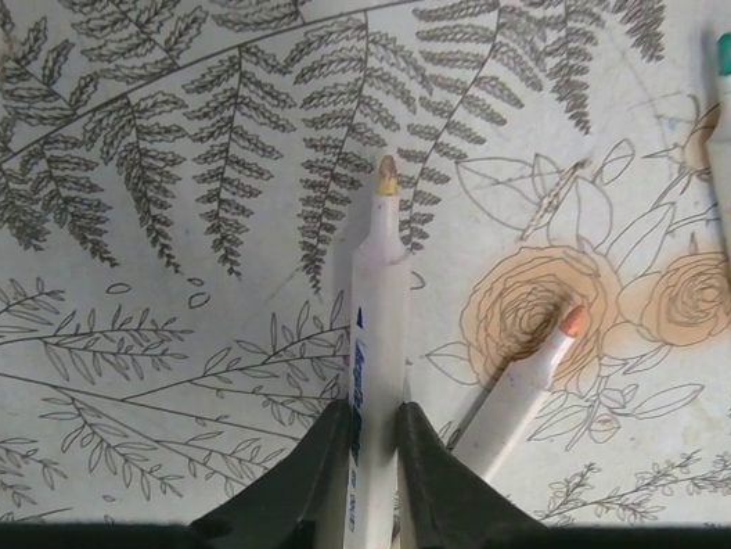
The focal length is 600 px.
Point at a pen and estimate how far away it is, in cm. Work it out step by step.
Pixel: (382, 255)
Endpoints: (350, 366), (403, 368)
Size in the image = √((403 − 350)² + (368 − 366)²) = 53 px
Actual size ≈ 1.2 cm
Depth = focal length × actual size / size in the image = 600 × 1.2 / 53 = 13.6 cm
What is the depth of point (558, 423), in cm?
16.2
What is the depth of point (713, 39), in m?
0.12
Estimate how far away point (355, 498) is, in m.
0.16
